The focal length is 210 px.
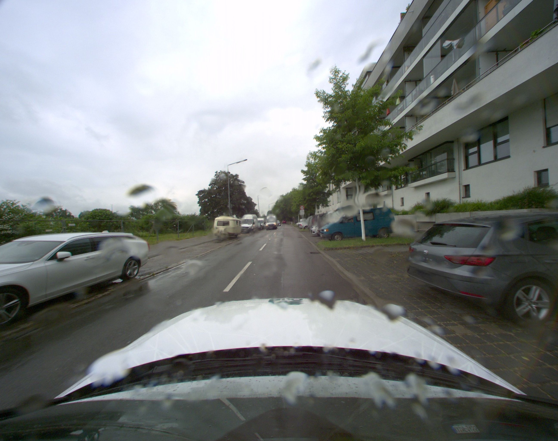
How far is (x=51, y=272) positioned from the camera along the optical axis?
13.8ft

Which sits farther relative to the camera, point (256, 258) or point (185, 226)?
point (185, 226)

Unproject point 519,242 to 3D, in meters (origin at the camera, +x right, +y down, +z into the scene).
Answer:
(3.30, 0.32, 2.92)

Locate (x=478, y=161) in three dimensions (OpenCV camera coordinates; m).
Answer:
(12.55, -3.64, 13.38)

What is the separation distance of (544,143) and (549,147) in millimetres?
389

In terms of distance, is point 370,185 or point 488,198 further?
point 488,198

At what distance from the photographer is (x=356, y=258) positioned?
297 inches

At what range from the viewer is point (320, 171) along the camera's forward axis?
13318mm

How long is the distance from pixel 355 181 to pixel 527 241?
913cm

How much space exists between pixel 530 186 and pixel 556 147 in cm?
233

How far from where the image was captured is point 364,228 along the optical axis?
1285 centimetres

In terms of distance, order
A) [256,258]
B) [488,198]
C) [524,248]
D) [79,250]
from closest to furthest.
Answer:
[524,248] → [79,250] → [256,258] → [488,198]

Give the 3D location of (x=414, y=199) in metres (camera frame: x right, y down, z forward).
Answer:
(12.61, -1.83, 19.98)

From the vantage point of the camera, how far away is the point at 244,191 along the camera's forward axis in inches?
2436

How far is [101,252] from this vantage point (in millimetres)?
5442

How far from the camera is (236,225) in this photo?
2059cm

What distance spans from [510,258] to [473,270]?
0.47m

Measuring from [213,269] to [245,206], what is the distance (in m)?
55.7

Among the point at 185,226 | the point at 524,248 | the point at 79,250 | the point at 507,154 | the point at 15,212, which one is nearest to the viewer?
the point at 524,248

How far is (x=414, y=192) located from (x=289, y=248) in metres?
15.7

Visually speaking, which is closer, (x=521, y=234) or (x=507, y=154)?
(x=521, y=234)

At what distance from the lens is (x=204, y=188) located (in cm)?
6189

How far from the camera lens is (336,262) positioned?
7.14 meters
